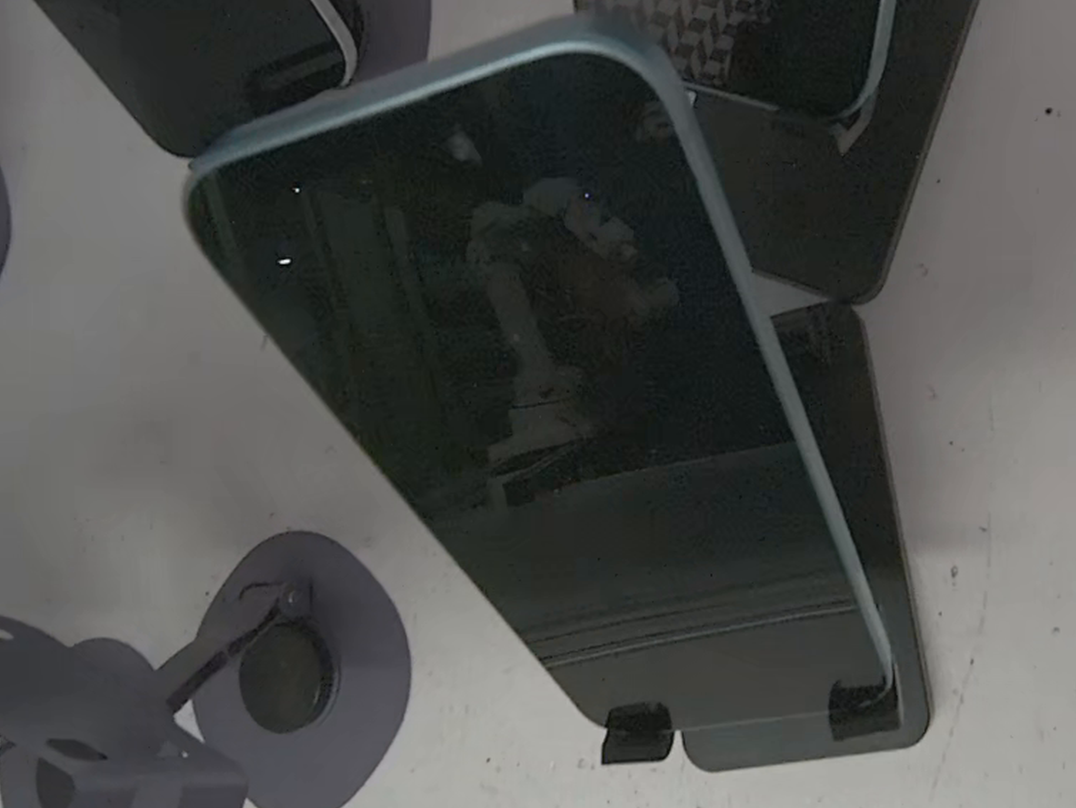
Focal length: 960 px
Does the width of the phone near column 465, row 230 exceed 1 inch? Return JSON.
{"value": true}

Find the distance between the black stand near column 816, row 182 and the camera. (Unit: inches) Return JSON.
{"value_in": 10.8}

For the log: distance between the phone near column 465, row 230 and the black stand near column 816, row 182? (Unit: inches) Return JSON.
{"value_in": 6.4}

